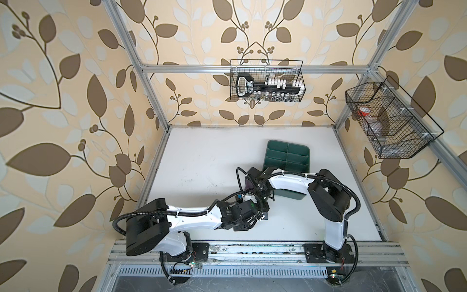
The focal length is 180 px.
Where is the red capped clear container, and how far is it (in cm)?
(363, 111), 82.1 cm
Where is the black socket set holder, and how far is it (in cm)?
(273, 89), 84.6 cm
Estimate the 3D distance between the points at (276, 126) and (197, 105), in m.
0.542
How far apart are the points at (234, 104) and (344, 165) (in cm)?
74.8
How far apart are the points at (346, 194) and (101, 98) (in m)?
0.952
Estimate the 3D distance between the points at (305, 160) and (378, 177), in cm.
35.1
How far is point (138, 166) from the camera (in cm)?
96.3
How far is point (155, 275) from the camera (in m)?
0.709
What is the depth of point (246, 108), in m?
1.148
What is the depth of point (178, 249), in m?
0.603
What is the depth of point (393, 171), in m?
0.810
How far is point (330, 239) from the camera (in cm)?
62.2
